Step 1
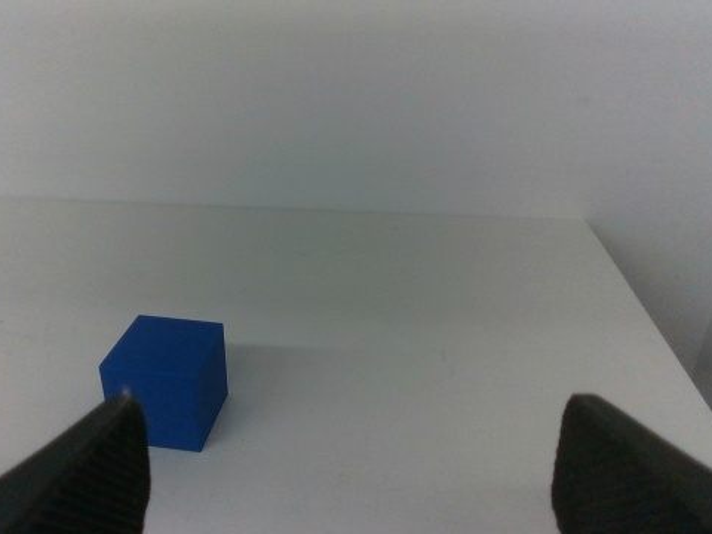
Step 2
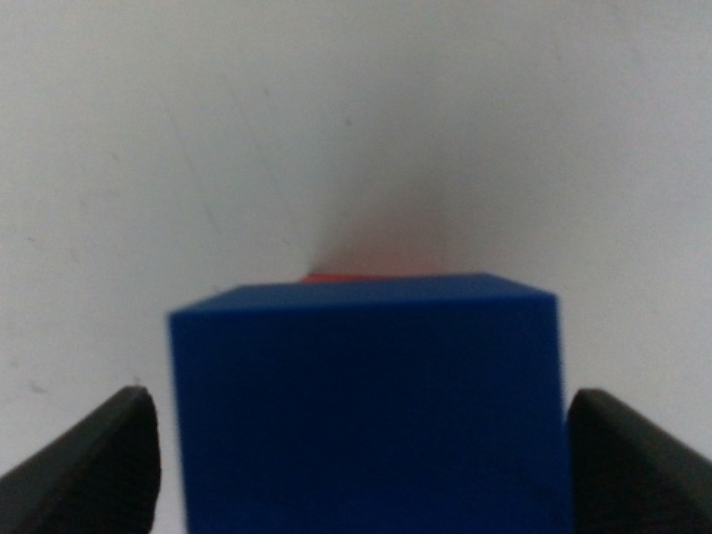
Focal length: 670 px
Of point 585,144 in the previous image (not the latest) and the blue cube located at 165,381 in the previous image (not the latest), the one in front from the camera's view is the blue cube located at 165,381 in the previous image (not the latest).
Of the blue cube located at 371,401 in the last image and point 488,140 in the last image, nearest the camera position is the blue cube located at 371,401 in the last image.
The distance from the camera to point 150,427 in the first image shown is 34.6 centimetres.
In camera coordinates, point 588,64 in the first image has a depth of 58.3 centimetres.
